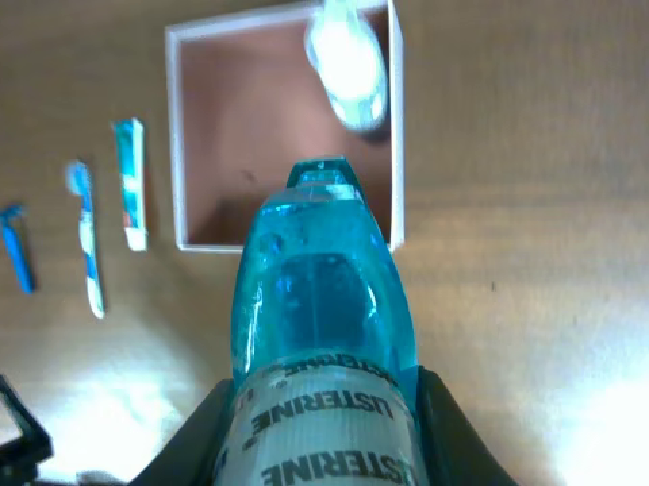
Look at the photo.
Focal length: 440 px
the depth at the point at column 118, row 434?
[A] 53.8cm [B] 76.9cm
A
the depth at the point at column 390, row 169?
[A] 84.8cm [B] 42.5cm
B
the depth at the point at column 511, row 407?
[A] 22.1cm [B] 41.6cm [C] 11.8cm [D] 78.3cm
B
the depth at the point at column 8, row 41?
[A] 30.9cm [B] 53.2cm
B
